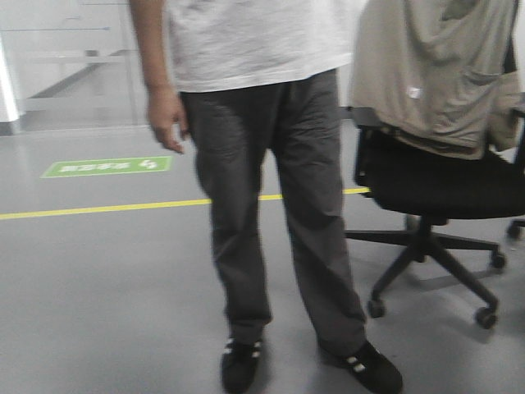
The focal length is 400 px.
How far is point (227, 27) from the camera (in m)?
0.774
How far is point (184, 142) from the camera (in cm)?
88.5
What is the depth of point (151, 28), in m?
0.802
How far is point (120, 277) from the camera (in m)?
1.595
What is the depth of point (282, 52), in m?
0.788
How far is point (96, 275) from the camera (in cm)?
159.7
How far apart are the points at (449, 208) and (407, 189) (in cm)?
12.4
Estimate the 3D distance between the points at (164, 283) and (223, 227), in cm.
58.9
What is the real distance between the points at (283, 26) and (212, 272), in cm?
106.9
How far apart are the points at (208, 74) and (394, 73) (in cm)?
86.0
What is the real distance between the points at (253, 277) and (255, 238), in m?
0.107
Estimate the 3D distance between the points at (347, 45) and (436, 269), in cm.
104.2
